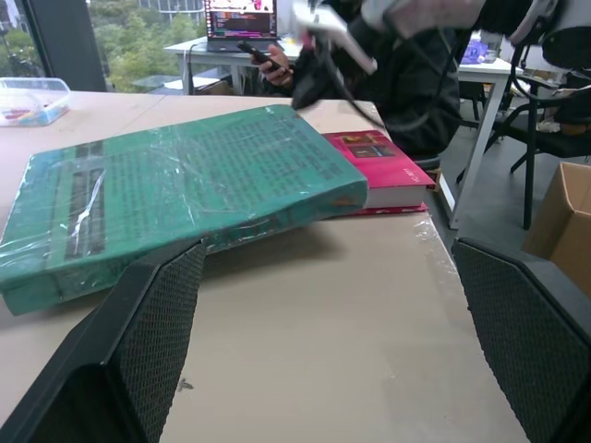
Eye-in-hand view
**quick q: the spot at pixel <235, 292> farther from cam than the spot at pixel <322, 18>?**
nope

**Depth-wise, which is further back, the spot at pixel <519, 414> or the spot at pixel <327, 271>?**
the spot at pixel <327, 271>

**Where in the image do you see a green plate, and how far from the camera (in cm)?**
not in this picture

**Point to a cardboard box, then give the depth in cm.**
<559, 217>, 100.6 centimetres

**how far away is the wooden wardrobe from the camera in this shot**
not in view

